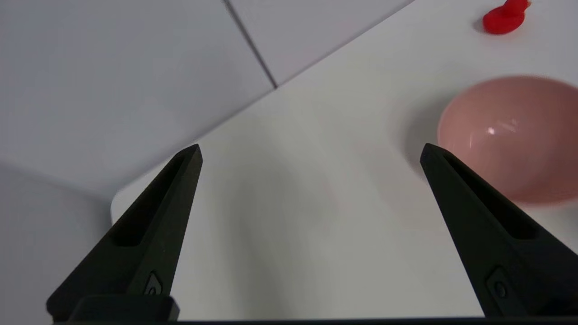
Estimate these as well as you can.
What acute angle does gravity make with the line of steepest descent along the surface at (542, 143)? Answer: 57 deg
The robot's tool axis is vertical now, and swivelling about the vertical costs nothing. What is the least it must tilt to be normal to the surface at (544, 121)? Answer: 50 deg
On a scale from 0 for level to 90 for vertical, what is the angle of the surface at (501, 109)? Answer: 64 deg
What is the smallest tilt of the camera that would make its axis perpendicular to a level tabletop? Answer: 33 deg
